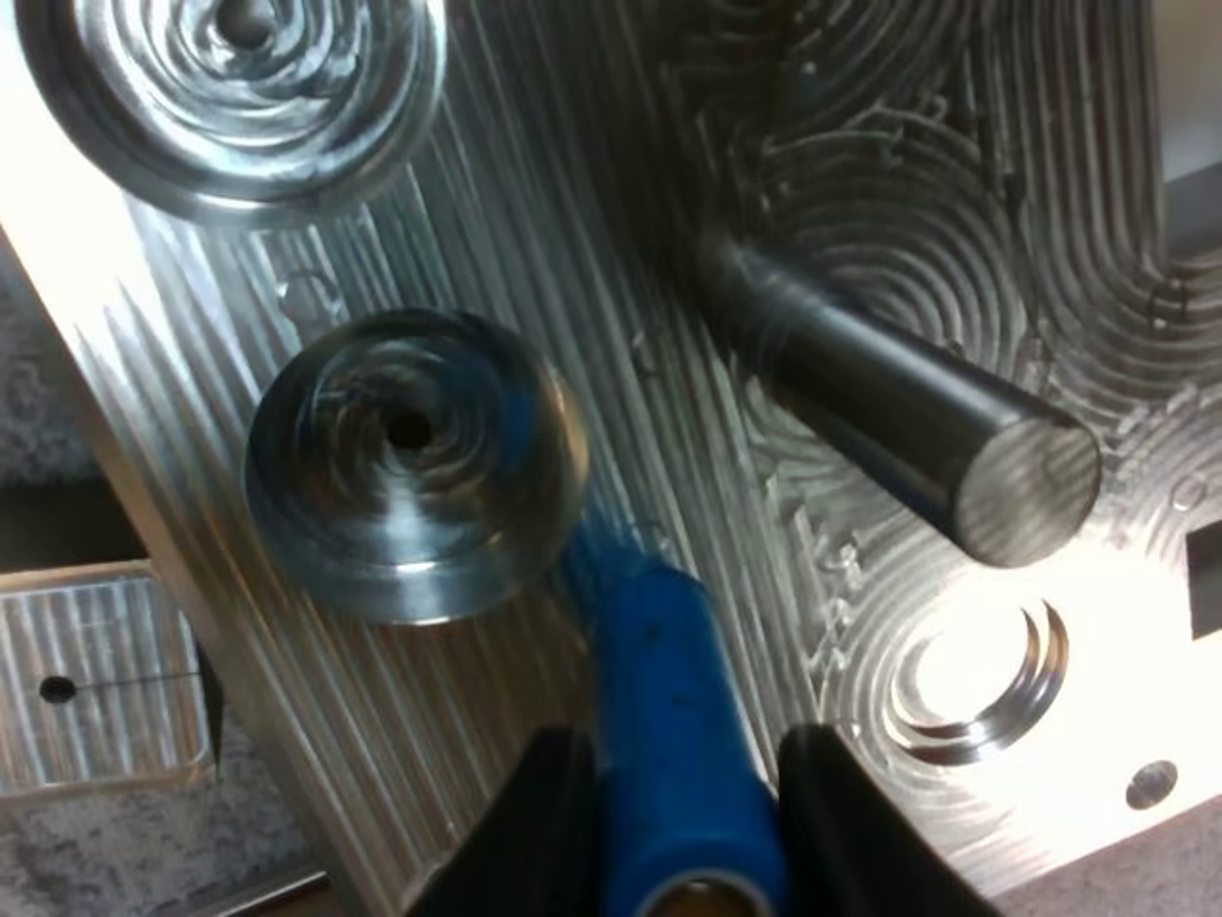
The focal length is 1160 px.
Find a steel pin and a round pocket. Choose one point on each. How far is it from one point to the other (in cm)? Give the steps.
Steel pin: pixel (896, 411), depth: about 12.4 cm
Round pocket: pixel (413, 459), depth: about 14.6 cm
Offset in the image plane: about 5.6 cm
Depth offset = 14.6 - 12.4 = 2.2 cm
Total distance = sqrt(offset in the image plane^2 + depth offset^2) = sqrt(5.6^2 + 2.2^2) = 6.0 cm
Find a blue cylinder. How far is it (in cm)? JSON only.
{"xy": [657, 669], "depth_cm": 11.7}
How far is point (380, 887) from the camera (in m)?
0.163
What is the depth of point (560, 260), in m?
0.136
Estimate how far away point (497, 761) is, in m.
0.160
